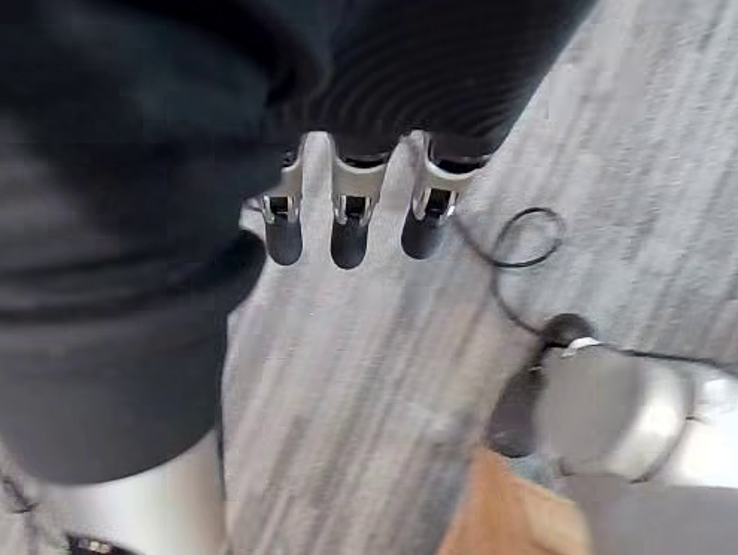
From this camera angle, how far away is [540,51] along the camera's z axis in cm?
7.8

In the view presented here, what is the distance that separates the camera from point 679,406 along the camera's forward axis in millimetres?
252

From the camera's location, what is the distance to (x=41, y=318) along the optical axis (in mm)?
53

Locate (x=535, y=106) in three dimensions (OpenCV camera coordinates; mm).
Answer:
(216, -221, 610)

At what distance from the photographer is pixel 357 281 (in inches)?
25.02

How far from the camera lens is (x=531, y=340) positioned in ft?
1.920

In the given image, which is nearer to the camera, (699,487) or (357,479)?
(699,487)

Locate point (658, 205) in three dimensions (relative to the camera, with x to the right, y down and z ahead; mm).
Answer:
(352, -87, 573)

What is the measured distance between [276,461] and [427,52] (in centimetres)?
66.2

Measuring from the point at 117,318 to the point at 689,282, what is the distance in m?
0.654

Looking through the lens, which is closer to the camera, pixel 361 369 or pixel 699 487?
pixel 699 487

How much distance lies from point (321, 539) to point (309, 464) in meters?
0.107

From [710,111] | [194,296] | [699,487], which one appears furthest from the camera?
[710,111]

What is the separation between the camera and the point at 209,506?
83 mm

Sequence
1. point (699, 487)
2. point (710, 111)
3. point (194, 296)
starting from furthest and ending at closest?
point (710, 111), point (699, 487), point (194, 296)

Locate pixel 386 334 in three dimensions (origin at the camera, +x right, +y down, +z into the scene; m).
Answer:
(0.025, 0.080, 0.622)

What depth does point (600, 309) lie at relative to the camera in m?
0.574

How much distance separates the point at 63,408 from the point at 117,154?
0.121 ft

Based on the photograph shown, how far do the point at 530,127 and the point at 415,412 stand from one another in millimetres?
406

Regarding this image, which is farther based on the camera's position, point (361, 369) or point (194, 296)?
point (361, 369)

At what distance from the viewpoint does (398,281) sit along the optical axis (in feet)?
2.050

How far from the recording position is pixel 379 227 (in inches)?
25.04

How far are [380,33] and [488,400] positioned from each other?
0.579 m
